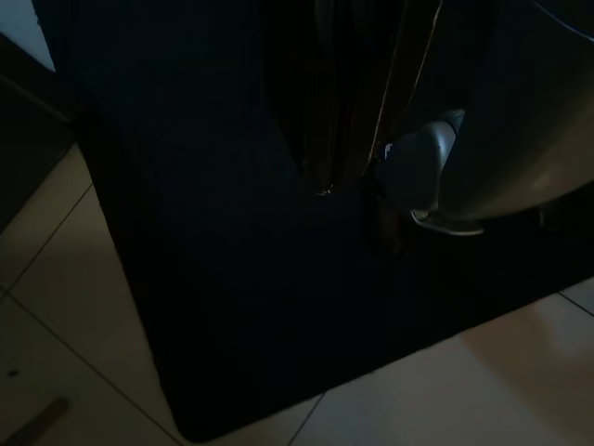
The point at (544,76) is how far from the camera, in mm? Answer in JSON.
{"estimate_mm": 179}
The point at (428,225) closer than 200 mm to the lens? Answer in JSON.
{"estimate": false}
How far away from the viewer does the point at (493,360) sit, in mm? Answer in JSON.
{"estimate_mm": 605}
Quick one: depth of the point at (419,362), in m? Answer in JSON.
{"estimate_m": 0.619}
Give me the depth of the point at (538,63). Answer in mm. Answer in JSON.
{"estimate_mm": 178}
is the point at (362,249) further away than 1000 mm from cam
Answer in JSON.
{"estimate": false}
